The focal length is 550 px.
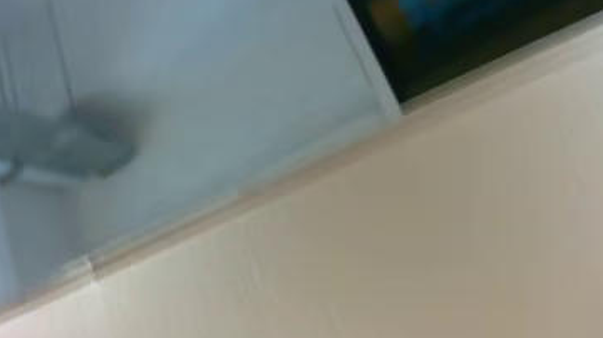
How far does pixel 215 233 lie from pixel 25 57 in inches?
97.45

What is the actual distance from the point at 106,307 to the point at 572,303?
27.64 inches

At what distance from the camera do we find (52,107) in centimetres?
275.0

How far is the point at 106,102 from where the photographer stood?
2.86 metres

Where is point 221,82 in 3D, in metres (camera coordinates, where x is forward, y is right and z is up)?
(2.916, -0.414, 0.455)

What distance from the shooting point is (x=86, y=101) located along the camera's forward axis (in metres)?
2.78

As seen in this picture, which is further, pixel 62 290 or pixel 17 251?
pixel 17 251

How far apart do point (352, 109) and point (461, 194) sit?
1.92 meters

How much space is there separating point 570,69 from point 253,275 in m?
0.54

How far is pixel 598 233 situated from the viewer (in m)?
0.67

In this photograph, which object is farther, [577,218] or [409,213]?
[409,213]

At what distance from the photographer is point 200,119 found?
115.10 inches

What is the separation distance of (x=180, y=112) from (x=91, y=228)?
80.6 cm

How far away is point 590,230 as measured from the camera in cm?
67.3

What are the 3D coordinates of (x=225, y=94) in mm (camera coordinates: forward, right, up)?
(2896, -394, 390)

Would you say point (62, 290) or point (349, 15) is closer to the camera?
point (62, 290)

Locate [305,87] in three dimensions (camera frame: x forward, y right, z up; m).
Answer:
(2.739, 0.026, 0.406)

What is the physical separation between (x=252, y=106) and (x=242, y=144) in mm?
206

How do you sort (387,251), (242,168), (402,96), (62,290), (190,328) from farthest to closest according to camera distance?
(242,168) > (402,96) > (62,290) > (190,328) > (387,251)

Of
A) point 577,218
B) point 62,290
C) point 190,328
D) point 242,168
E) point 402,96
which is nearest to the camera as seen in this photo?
point 577,218

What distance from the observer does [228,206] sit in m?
0.87

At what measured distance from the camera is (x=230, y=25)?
110.16 inches

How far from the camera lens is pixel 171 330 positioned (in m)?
0.85
